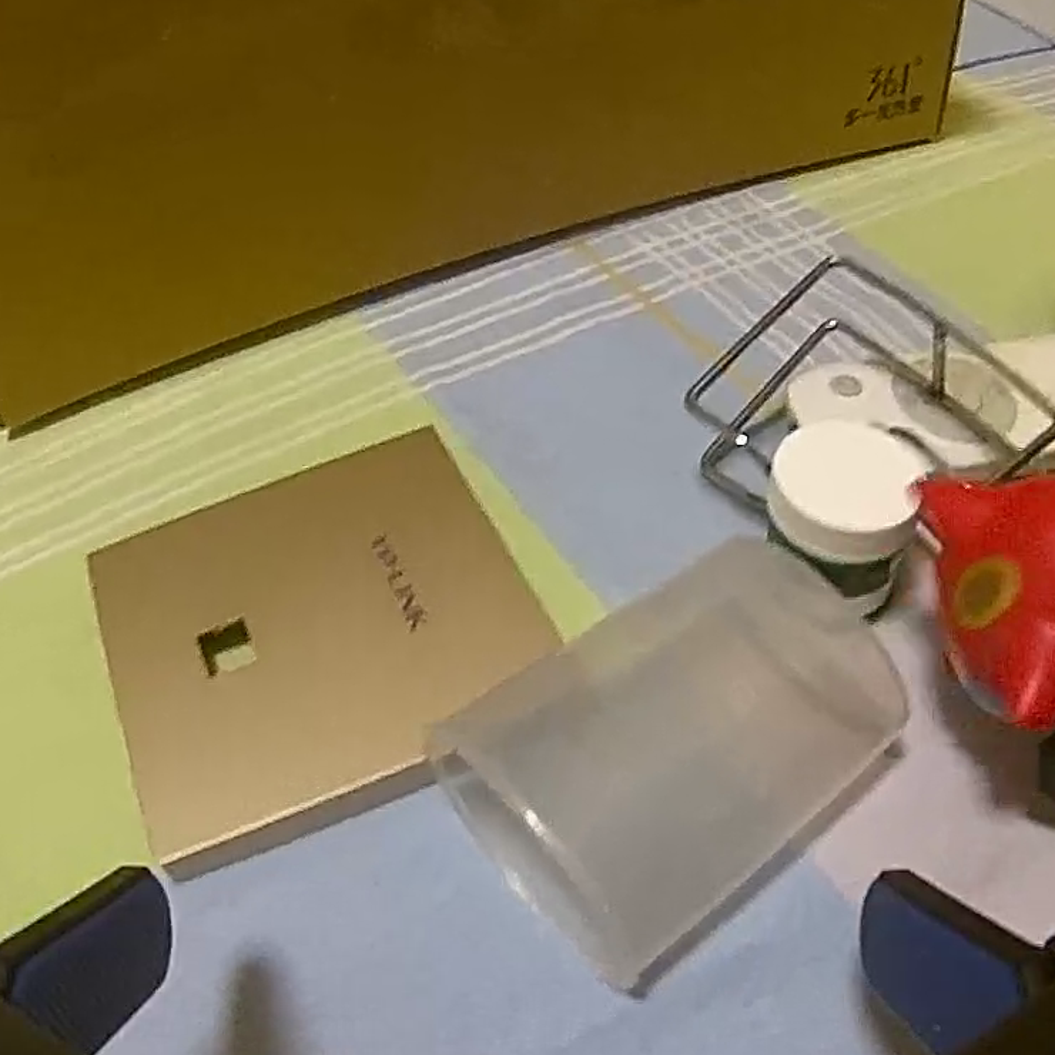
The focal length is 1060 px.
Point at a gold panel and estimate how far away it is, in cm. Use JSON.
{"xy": [321, 645], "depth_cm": 21.2}
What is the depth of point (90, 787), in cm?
20.4
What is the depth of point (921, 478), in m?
0.197
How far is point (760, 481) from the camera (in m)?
0.245
